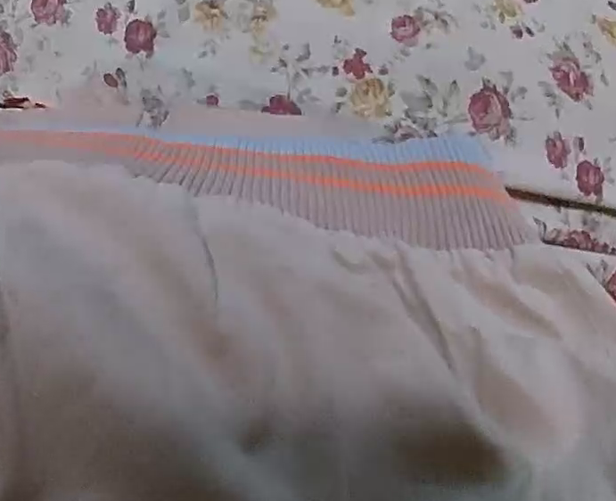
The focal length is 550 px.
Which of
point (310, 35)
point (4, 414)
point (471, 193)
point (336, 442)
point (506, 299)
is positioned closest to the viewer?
point (4, 414)

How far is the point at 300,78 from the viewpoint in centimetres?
29.1

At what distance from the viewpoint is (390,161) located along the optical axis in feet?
0.681

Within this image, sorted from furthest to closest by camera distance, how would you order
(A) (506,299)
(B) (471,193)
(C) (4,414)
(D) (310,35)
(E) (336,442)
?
(D) (310,35), (B) (471,193), (A) (506,299), (E) (336,442), (C) (4,414)

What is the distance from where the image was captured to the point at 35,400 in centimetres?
9.8

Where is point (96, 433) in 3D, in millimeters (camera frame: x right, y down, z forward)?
(-42, 36, 98)

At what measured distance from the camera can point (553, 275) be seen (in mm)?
177

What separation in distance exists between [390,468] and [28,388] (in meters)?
0.083

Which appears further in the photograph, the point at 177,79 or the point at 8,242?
the point at 177,79

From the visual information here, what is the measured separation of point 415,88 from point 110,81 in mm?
171

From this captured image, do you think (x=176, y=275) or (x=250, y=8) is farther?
(x=250, y=8)

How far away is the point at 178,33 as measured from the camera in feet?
0.957

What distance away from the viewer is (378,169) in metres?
0.203

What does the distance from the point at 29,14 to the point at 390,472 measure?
327mm

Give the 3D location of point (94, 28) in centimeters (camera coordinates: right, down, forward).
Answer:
(-11.5, -14.0, 29.3)

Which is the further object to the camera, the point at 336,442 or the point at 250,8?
the point at 250,8

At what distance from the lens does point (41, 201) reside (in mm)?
133

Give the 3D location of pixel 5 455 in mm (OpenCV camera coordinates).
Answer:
(-60, 40, 92)

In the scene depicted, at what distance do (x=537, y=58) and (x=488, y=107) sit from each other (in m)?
0.049

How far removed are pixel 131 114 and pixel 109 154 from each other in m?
0.068

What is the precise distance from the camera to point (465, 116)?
28.8 cm

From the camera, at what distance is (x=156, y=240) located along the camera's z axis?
0.133 meters
